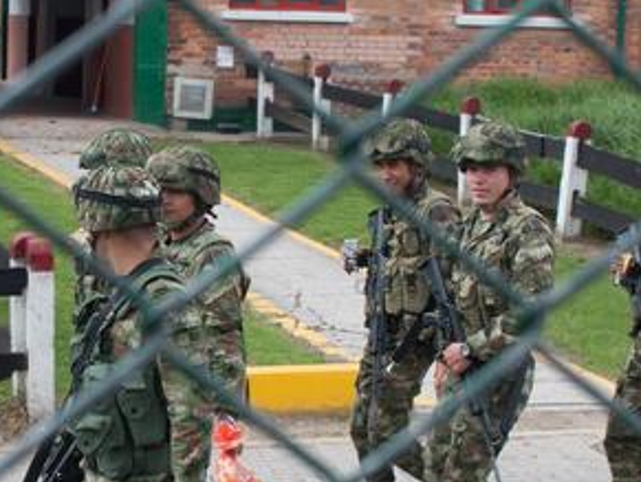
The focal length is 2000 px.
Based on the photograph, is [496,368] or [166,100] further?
[166,100]

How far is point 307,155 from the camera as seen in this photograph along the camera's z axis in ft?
74.5

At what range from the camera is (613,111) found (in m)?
19.9

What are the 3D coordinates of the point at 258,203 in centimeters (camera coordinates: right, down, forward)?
(-57, -34, 1837)

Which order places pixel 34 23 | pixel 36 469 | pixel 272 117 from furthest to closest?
1. pixel 34 23
2. pixel 272 117
3. pixel 36 469

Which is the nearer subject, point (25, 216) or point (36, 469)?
point (25, 216)

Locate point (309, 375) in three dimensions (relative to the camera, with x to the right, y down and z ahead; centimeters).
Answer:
(-6, 76, 1132)

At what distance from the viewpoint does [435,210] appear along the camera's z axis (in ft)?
26.3

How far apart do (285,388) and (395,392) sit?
3.03 m

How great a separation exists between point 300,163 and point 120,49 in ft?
17.1

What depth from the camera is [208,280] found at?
1.85 meters

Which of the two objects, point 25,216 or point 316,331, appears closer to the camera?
point 25,216

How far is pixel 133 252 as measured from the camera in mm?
5897

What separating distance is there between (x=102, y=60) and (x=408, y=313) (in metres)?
19.4

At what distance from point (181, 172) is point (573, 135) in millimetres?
9837

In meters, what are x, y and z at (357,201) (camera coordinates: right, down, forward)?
(0.35, -0.37, 18.62)

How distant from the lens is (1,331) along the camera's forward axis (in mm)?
11115

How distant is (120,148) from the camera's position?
716 cm

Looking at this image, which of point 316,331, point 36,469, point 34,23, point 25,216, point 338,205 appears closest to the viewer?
point 25,216

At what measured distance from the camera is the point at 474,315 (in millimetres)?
8040

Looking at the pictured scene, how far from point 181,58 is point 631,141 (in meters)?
7.94

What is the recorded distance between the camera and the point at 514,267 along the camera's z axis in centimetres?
765

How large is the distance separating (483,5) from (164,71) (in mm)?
4329
